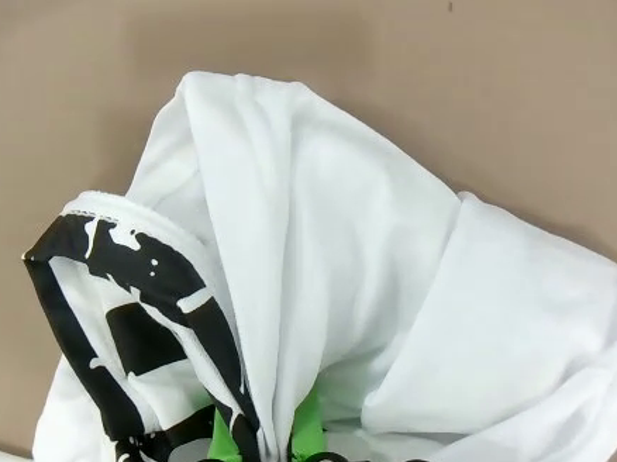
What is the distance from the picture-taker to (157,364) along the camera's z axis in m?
0.12

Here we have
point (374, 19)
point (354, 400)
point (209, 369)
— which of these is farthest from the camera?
point (374, 19)

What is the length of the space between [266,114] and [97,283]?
0.06 m

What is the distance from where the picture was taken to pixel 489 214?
5.86 inches

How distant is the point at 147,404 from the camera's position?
0.407ft

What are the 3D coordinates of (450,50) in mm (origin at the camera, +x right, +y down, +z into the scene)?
(49, -64, 168)

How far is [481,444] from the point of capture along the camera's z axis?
0.456 ft

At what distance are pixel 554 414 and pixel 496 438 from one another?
0.069ft

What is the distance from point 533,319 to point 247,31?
12.9 cm

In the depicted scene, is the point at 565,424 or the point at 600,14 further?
the point at 600,14

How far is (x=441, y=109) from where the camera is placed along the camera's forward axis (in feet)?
0.56

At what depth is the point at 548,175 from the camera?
176mm

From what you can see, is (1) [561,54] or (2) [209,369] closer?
(2) [209,369]

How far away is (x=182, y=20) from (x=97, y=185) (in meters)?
0.06

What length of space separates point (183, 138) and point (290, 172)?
3.0cm

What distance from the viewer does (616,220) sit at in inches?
7.08

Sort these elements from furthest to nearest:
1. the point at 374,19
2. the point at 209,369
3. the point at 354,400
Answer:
the point at 374,19
the point at 354,400
the point at 209,369

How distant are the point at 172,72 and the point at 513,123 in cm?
12.0

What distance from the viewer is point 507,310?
0.463 feet

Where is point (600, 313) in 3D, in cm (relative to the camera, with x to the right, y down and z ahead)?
(9.5, 2.5, 14.6)

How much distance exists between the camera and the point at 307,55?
166 mm

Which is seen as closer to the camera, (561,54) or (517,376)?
(517,376)

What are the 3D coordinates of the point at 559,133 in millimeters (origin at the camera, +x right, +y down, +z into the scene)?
(93, -38, 174)
